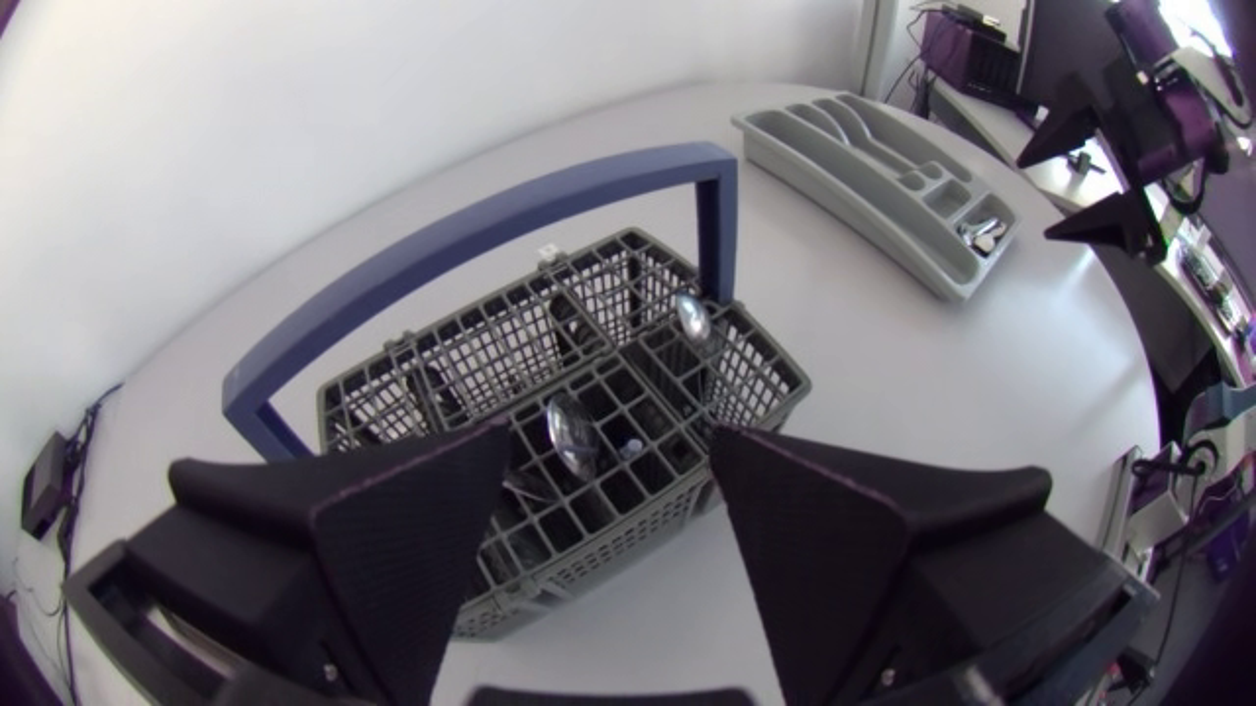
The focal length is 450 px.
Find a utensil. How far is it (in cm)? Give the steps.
Position in the image: (574, 434)
Edge pixels: (552, 396), (595, 473)
Span in pixels = √((595 − 552)² + (473 − 396)²) = 88 px
Physical span ≈ 3.6 cm
Depth = focal length × physical span ÷ span in pixels = 450 × 3.6 ÷ 88 = 18.4 cm
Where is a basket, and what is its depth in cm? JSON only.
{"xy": [574, 332], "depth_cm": 23.6}
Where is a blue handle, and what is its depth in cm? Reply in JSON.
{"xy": [599, 183], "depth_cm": 13.8}
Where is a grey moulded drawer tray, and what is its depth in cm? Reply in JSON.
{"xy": [831, 144], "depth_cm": 48.1}
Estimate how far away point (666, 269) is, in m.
0.255
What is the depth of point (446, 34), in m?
0.477
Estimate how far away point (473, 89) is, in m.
0.555
